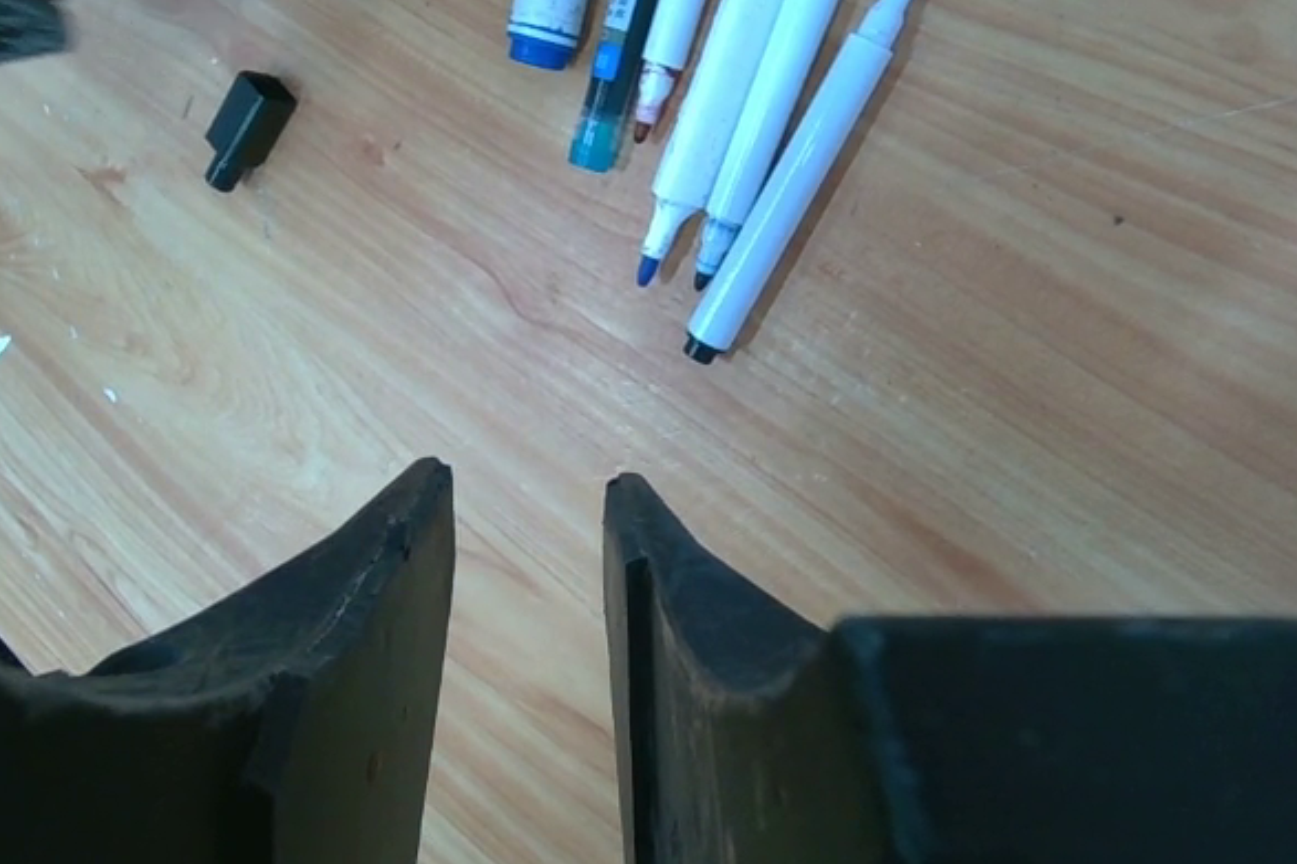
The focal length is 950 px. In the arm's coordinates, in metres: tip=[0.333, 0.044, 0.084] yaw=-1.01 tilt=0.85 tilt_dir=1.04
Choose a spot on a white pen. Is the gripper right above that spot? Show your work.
White pen: pixel (862, 62)
Going straight down, the gripper lands at: (689, 409)
Gap right in the image ~ 0.037 m
Gap up in the image ~ 0.070 m
Image right, in the arm's axes = (cos(yaw), sin(yaw)) = (cos(-1.01), sin(-1.01)) = (0.532, -0.847)
Image up, in the arm's axes = (-sin(yaw), cos(yaw)) = (0.847, 0.532)
Move = gap right * image right + gap up * image up = 0.037 * (0.532, -0.847) + 0.070 * (0.847, 0.532) = (0.079, 0.006) m
Goal = tip + move = (0.333, 0.044) + (0.079, 0.006) = (0.412, 0.050) m
Length of the move = sqrt(0.079**2 + 0.006**2) = 0.079 m
Lined up (within 0.02 m)? 0.079 >= 0.02, so no
